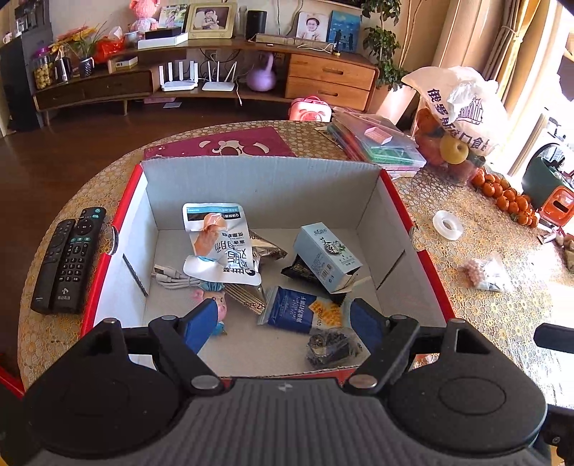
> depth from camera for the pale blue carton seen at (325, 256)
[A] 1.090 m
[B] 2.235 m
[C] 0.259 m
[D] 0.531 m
[C] 0.259 m
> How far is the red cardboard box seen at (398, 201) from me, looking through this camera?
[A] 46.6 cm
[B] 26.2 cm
[B] 26.2 cm
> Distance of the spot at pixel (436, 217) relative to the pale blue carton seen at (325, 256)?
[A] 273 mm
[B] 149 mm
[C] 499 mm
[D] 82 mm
[A] 273 mm
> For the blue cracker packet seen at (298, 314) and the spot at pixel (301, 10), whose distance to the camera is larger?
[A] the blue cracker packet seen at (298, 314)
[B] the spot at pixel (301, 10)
[B] the spot at pixel (301, 10)
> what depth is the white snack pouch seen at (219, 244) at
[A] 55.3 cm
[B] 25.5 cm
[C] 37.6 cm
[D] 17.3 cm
[B] 25.5 cm
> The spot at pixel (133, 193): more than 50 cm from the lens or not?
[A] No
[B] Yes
[A] No
